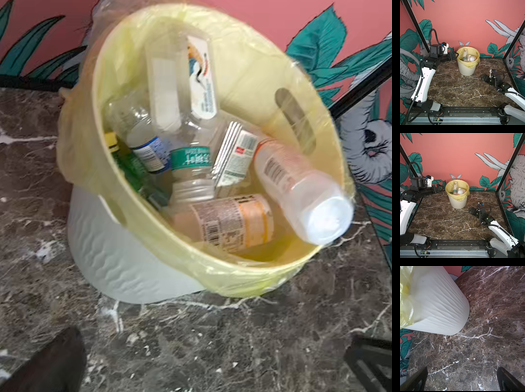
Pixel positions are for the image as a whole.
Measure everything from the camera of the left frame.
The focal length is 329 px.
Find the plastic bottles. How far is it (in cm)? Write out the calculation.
Pixel: (296, 186)
Edges: (278, 205), (322, 172)
Size in pixels = √((322 − 278)² + (205 − 172)²) = 55 px
True size ≈ 5.0 cm
Distance = focal length × true size / size in pixels = 329 × 5.0 / 55 = 29.9 cm
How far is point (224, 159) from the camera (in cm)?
34.6
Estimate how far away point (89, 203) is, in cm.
30.4
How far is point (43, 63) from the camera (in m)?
0.537
